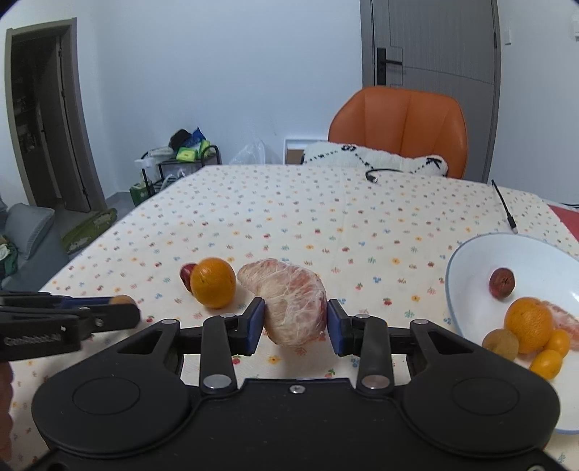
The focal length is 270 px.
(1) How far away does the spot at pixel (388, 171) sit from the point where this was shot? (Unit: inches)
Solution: 19
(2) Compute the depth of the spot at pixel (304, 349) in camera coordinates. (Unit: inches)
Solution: 7
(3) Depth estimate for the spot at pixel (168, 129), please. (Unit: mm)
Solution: 1846
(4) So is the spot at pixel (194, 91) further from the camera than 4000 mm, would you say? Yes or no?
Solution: No.
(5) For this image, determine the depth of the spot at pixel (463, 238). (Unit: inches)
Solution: 11
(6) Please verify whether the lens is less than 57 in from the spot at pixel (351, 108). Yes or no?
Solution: Yes.
